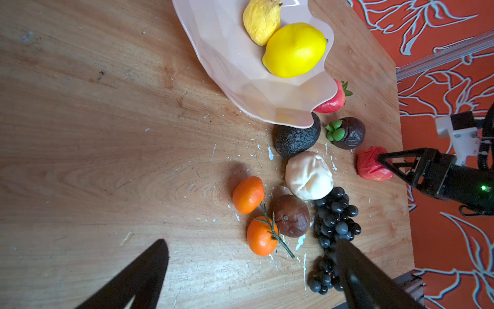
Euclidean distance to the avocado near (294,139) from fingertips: 17.4 cm
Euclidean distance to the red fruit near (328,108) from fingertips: 29.9 cm
